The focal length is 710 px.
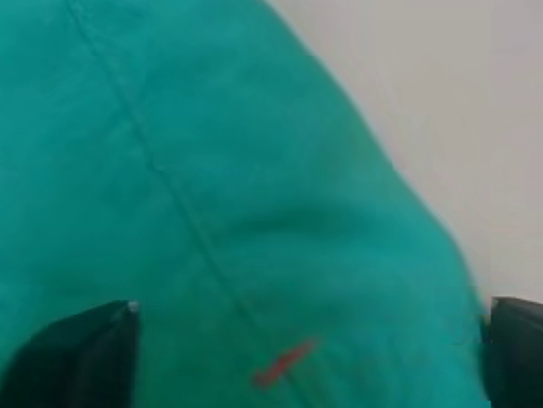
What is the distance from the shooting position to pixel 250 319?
0.303ft

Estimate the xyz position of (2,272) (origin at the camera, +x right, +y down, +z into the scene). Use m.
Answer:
(-0.038, 0.010, 0.098)

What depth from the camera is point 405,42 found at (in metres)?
0.121

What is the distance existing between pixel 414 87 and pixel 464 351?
4.4 cm

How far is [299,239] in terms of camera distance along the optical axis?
0.095 m

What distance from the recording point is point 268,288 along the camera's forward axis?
0.093 metres

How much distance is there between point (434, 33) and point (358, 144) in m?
0.032

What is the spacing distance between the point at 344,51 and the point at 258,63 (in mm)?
16

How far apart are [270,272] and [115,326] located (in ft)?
0.071

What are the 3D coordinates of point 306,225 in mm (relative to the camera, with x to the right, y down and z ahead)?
(5, 3, 96)

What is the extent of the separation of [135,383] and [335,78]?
5.4cm

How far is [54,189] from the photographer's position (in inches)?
4.02

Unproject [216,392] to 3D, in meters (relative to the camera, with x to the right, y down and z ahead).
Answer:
(-0.007, 0.024, 0.089)

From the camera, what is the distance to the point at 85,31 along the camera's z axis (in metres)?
0.109

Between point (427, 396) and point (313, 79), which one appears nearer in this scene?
point (427, 396)

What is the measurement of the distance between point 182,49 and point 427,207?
0.043m

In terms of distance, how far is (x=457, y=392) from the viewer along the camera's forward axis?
88 mm

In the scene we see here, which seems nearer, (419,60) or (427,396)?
(427,396)

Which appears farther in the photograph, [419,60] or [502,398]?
[419,60]

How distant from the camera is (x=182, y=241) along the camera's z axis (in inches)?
3.85

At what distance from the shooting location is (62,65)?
0.108m
